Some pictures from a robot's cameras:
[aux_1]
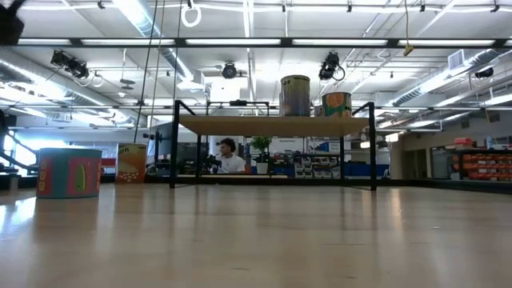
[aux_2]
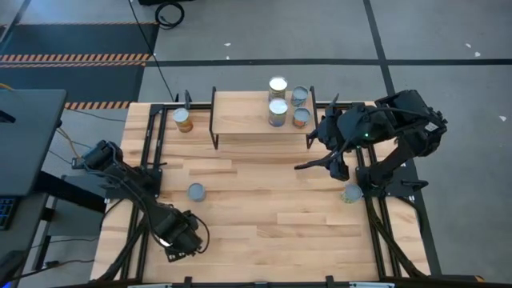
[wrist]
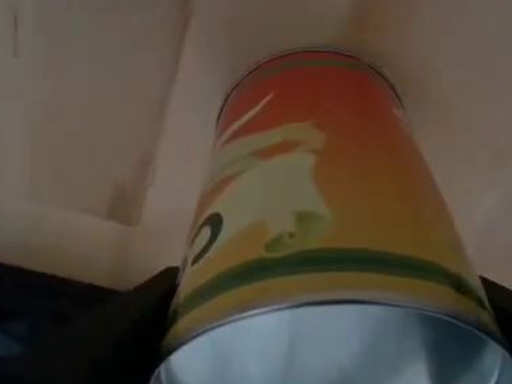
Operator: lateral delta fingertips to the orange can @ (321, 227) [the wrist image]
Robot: Around 0.4 cm to the left.
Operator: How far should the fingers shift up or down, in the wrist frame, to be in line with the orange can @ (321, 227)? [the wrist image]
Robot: 2.8 cm up in the wrist view.
